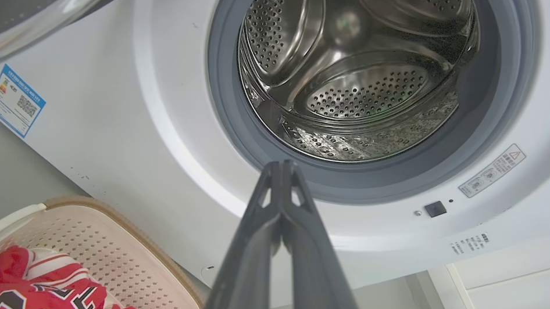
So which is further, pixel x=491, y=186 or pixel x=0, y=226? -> Pixel x=491, y=186.
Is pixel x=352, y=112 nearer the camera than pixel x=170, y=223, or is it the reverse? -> Pixel x=170, y=223.
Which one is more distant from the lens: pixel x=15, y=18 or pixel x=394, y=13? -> Pixel x=394, y=13.
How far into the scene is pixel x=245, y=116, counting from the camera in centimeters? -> 39.0 centimeters.
